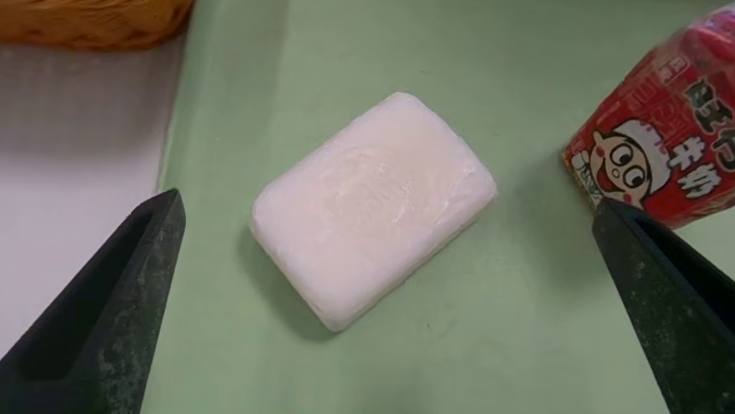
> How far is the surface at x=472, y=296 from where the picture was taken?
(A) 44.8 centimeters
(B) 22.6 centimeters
B
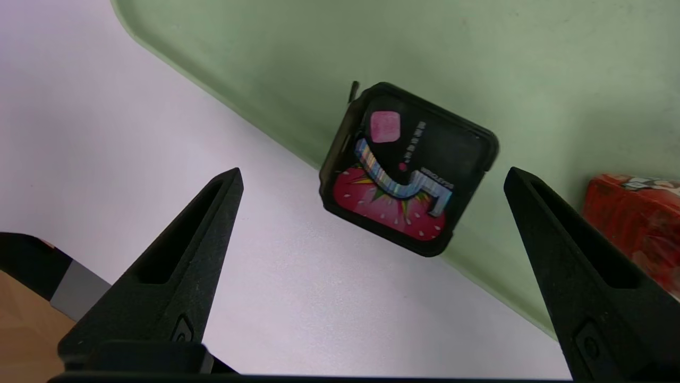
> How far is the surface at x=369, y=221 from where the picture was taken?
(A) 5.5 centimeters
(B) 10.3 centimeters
B
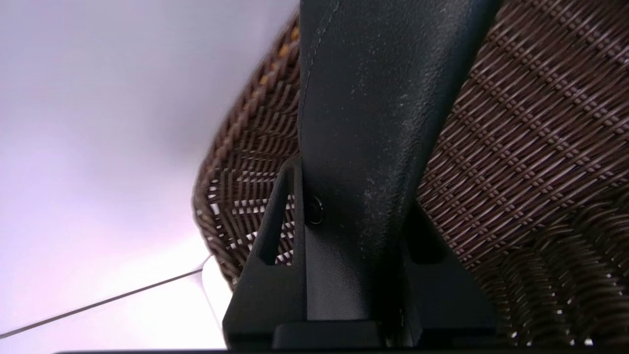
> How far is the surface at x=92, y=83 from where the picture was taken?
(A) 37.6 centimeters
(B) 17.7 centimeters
B
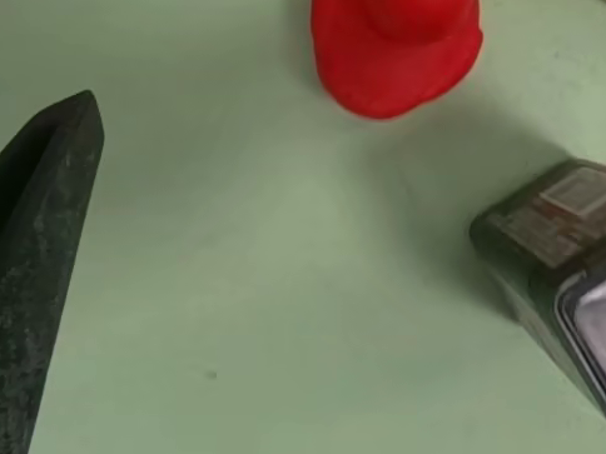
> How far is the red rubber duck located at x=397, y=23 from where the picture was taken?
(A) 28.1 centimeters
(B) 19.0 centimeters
B
